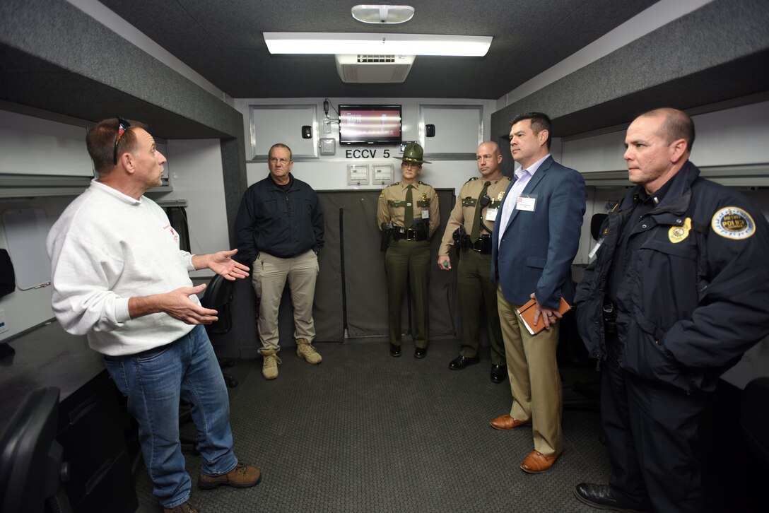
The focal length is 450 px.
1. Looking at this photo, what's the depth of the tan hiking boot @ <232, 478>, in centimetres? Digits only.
225.8
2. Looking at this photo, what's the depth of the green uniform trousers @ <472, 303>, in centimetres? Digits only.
337.9
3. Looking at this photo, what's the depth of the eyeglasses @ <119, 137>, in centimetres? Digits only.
177.4
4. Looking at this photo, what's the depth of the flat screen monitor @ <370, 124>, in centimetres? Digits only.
382.8
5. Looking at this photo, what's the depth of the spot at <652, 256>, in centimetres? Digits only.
174.9
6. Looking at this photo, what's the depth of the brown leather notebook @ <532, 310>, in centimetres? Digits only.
225.2
